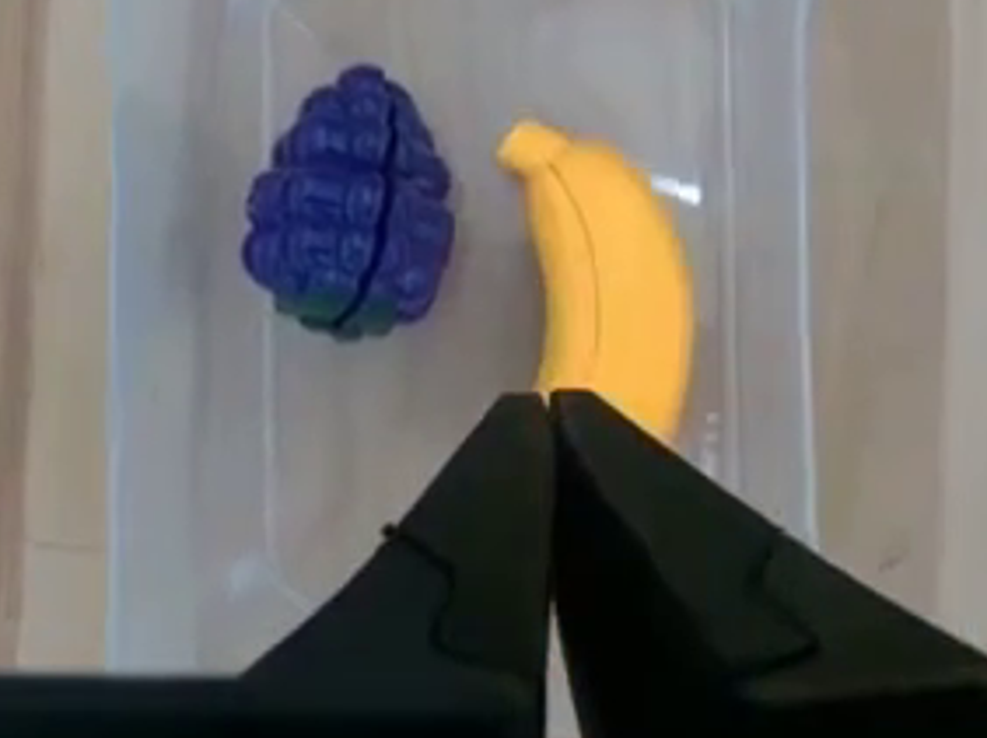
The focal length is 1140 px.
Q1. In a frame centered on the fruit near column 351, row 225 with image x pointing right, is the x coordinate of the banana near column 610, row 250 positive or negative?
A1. positive

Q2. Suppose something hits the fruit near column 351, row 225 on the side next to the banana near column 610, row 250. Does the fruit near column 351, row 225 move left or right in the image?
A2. left

